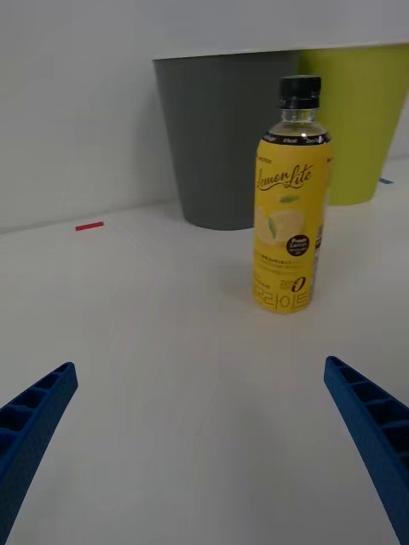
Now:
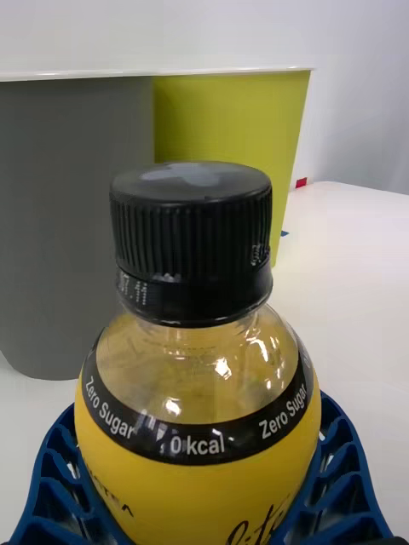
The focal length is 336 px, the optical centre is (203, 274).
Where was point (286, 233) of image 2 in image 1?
[390, 182]
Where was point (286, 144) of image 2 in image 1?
[390, 98]
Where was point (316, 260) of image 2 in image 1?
[407, 198]
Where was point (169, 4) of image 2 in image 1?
out of view
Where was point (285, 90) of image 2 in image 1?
[392, 57]
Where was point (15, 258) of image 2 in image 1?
[211, 146]
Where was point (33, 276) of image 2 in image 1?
[216, 158]
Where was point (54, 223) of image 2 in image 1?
[233, 128]
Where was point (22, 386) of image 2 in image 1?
[193, 229]
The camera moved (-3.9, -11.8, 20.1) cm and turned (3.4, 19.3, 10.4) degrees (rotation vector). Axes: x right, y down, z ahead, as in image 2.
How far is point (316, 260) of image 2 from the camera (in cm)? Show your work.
Same point in image 1: (407, 198)
Lens distortion: small
Corrected for the turn = (407, 198) rotated by (-3.4, -19.3, -10.4) degrees = (261, 205)
Parallax in x = 261 - 316 = -55 px
Pixels from centre = 261 - 203 = 58 px
Depth = (focal length × move right - pixels from centre × move ahead) / parallax = (336 × (-3.9) - 58 × 20.1) / (-55) = (-1310.4 - 1165.8) / (-55) = -2476.2 / (-55) = 45.0 cm
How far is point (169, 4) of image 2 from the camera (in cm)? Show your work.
Same point in image 1: out of view, so can't triangulate
Depth by eye ≈ 40.1 cm
